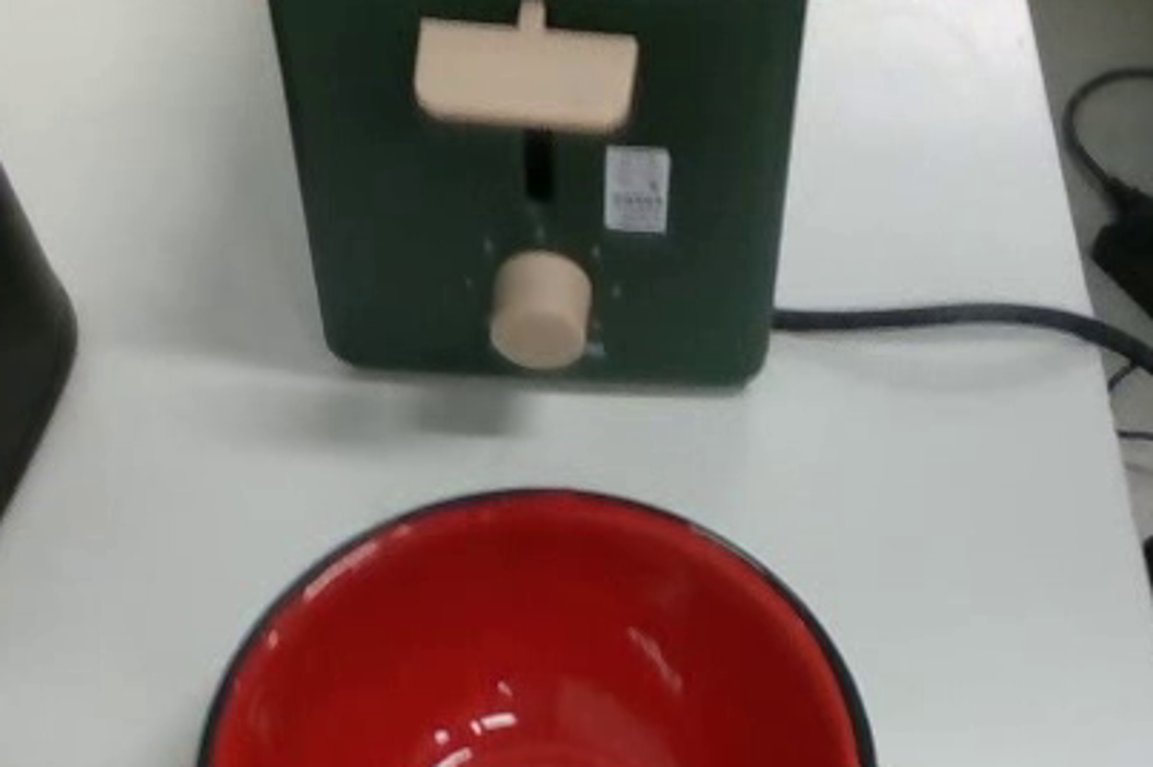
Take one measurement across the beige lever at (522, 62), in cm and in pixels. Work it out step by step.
True size ≈ 4.9 cm
Edge pixels: (416, 55), (633, 71)
Apparent size = √((633 - 416)² + (71 - 55)²) = 218 px
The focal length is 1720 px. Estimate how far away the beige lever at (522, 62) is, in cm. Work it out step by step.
Depth = focal length · true size / apparent size = 1720 · 4.9 / 218 = 38.7 cm
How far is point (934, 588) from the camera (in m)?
0.50
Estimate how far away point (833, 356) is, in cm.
54.2
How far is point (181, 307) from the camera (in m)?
0.55
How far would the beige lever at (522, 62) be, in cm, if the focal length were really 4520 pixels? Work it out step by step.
Depth = focal length · true size / apparent size = 4520 · 4.9 / 218 = 101.6 cm
